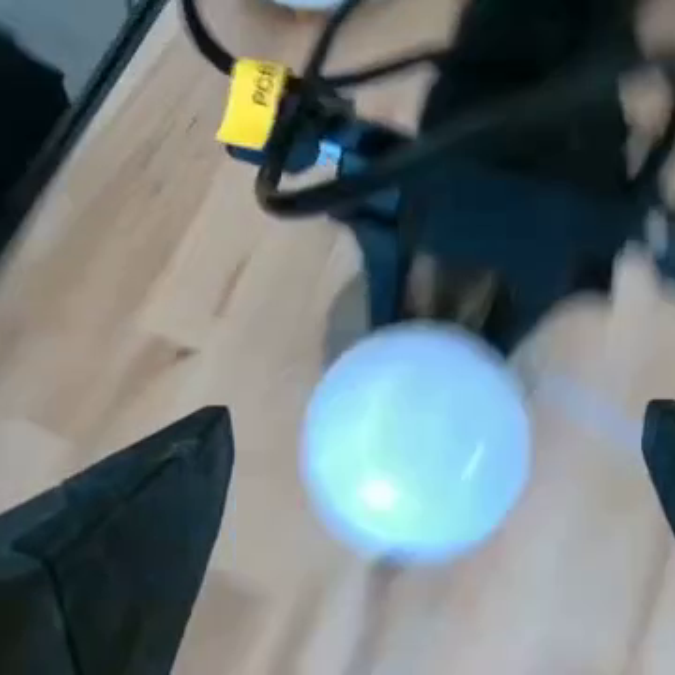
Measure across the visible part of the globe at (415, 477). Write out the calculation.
Real size ≈ 6.1 cm
Edges: (415, 323), (415, 561)
Size in pixels = 561 − 323 = 238 px
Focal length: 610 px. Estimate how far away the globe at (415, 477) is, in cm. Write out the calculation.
Depth = focal length × real size / size in pixels = 610 × 6.1 / 238 = 15.6 cm
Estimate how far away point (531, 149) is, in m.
0.141
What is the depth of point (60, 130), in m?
0.394
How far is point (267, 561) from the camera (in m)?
0.312
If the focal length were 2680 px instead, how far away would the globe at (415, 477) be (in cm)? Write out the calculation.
Depth = focal length × real size / size in pixels = 2680 × 6.1 / 238 = 68.7 cm
